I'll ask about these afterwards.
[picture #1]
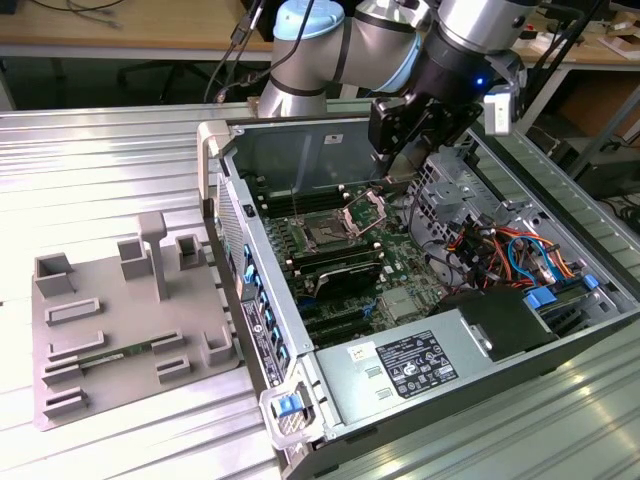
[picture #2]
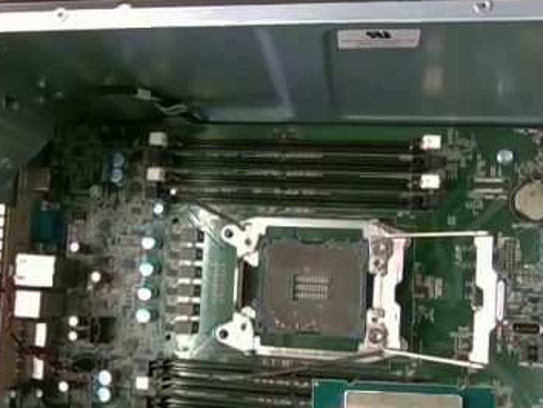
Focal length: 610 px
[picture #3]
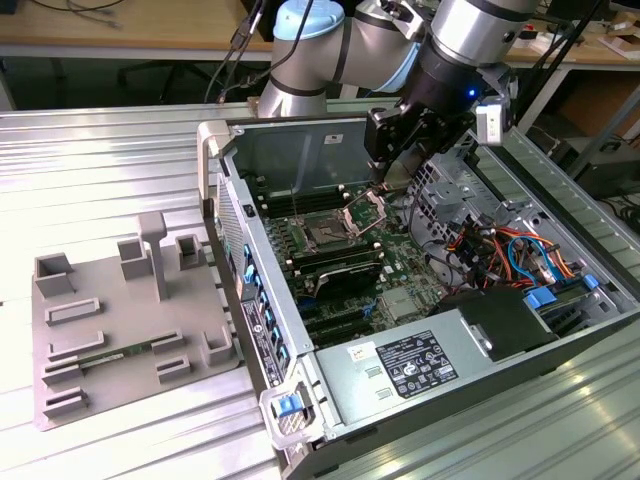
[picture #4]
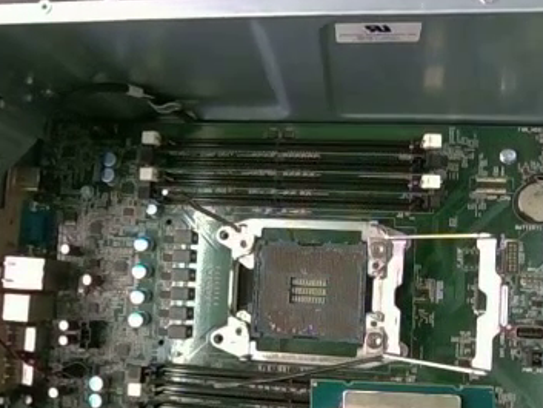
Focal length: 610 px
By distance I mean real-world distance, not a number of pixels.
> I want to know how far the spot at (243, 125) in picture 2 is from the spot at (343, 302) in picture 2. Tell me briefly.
11.0 cm
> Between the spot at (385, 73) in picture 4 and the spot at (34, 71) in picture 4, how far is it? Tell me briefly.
I get 15.2 cm.
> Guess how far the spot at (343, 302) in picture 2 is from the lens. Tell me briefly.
Looks like 31.5 cm.
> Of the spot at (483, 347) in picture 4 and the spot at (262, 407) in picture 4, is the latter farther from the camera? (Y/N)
Y.
